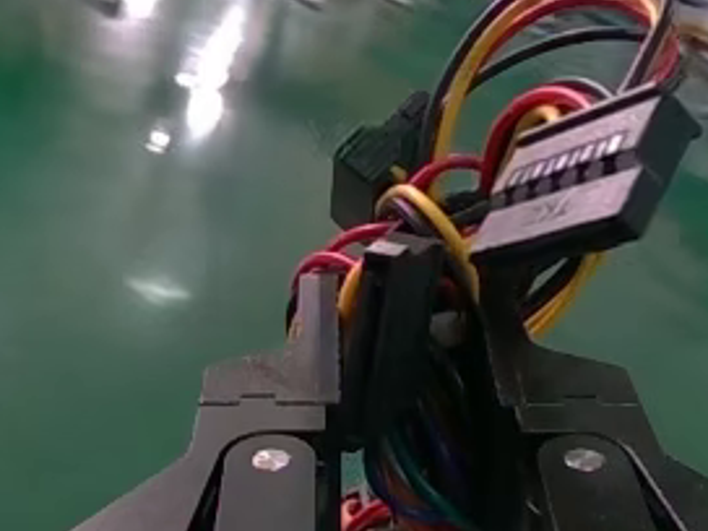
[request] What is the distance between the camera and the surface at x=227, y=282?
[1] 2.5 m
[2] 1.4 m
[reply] [1] 2.5 m
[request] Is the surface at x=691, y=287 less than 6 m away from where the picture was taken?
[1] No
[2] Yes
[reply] [2] Yes
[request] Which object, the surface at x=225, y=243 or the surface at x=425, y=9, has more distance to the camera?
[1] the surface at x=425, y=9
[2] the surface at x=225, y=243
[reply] [1] the surface at x=425, y=9
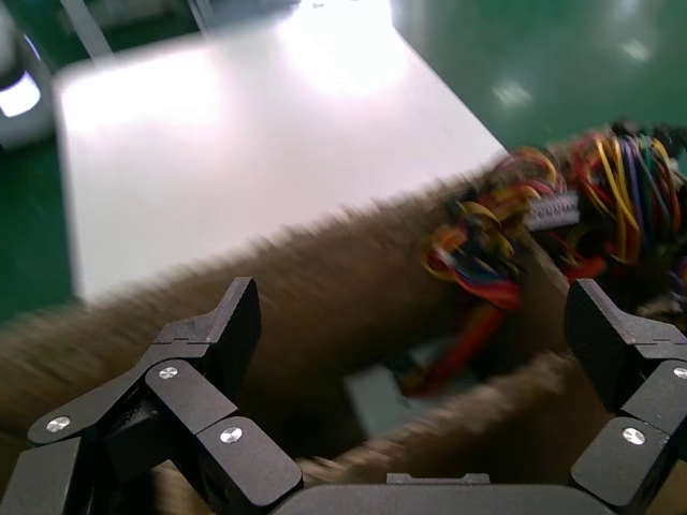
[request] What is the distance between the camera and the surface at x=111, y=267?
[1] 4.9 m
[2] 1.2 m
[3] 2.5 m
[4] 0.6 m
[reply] [4] 0.6 m
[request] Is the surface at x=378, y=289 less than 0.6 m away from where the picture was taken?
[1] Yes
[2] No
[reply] [1] Yes
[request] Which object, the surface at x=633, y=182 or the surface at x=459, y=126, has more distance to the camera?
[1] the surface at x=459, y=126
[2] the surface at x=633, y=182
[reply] [1] the surface at x=459, y=126
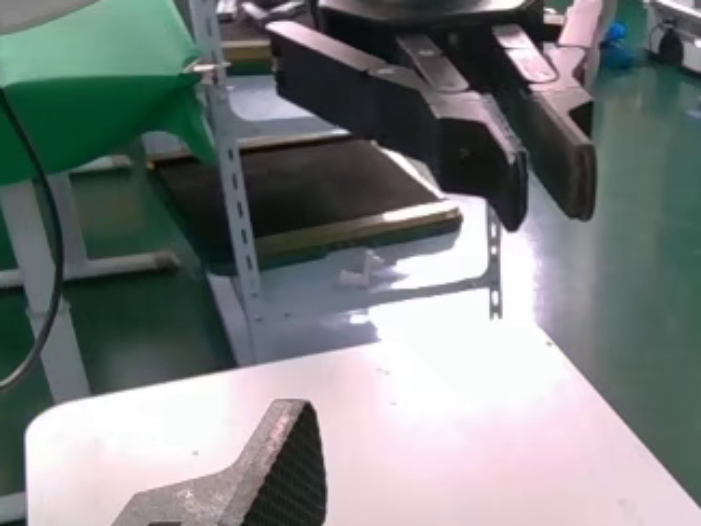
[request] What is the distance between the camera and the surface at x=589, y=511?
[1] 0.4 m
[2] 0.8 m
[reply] [2] 0.8 m
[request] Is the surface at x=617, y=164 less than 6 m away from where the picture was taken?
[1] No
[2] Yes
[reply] [2] Yes
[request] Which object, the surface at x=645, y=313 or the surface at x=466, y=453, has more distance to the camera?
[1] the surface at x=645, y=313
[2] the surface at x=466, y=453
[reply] [1] the surface at x=645, y=313
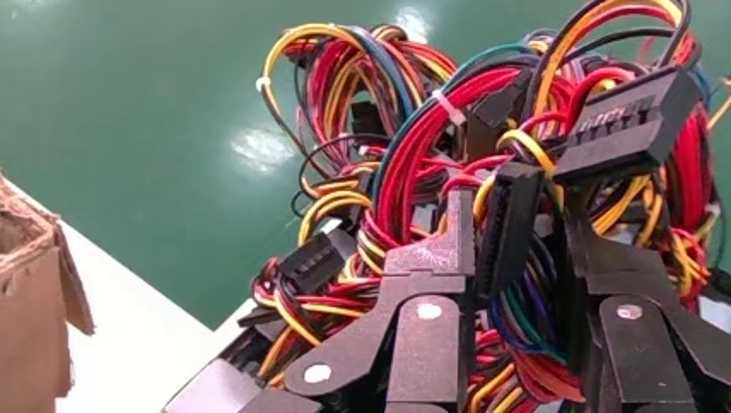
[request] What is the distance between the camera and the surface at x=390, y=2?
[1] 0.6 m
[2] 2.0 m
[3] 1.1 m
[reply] [2] 2.0 m
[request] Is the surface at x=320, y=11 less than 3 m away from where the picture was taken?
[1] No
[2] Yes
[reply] [2] Yes
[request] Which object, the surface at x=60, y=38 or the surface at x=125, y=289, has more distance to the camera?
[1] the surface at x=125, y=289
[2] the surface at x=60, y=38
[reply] [2] the surface at x=60, y=38
